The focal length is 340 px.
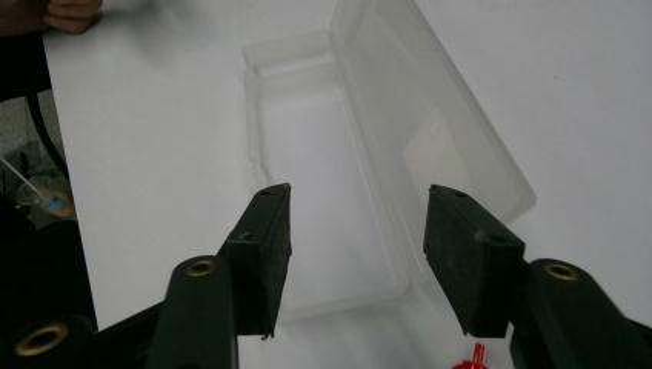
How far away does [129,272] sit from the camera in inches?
7.68

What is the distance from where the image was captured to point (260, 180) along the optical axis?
21.9 cm

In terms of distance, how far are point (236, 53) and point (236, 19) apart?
0.182 feet

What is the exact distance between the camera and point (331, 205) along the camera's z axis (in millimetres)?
204

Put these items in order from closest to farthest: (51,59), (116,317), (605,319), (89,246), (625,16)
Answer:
(605,319) → (116,317) → (89,246) → (625,16) → (51,59)

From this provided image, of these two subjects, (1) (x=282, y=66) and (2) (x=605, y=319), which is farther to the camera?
(1) (x=282, y=66)

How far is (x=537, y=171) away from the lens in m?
0.20

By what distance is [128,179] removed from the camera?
234 mm

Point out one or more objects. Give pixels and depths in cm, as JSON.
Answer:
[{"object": "tray", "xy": [331, 231], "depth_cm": 19.4}]

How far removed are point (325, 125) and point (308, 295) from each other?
0.12 meters

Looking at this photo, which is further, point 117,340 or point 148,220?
point 148,220

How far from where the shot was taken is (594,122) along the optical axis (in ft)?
0.70

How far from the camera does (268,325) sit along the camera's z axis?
0.08 m

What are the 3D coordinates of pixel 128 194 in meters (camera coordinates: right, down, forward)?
(-0.134, 0.007, 0.227)

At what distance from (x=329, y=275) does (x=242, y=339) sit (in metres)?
0.05

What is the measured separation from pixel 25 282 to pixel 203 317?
33.7 cm

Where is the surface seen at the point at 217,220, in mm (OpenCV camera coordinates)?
(-67, 23, 207)

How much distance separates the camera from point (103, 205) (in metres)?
0.22
